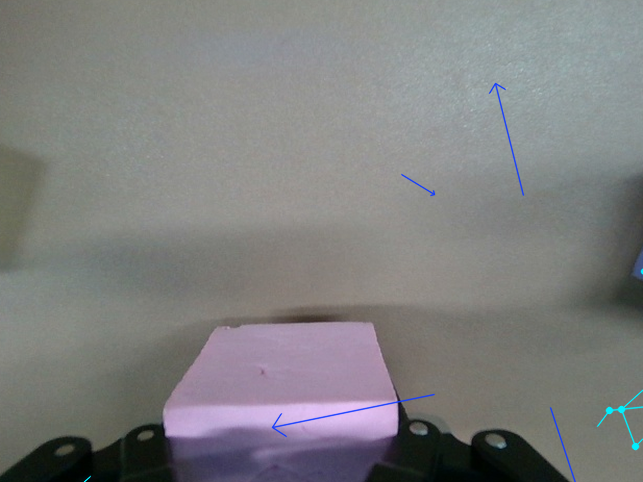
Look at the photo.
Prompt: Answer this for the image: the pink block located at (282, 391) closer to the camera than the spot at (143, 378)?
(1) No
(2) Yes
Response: 2

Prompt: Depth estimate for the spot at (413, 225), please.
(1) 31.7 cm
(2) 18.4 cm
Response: 2

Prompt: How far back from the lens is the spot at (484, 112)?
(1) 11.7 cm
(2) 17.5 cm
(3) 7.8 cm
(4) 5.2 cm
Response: 2

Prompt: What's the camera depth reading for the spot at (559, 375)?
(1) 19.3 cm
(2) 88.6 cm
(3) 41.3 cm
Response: 1

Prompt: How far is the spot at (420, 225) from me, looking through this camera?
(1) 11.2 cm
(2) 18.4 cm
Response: 2

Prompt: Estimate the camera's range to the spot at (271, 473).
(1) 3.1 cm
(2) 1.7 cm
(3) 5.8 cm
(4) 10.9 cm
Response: 4

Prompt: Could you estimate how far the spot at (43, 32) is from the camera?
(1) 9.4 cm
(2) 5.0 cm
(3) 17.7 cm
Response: 3

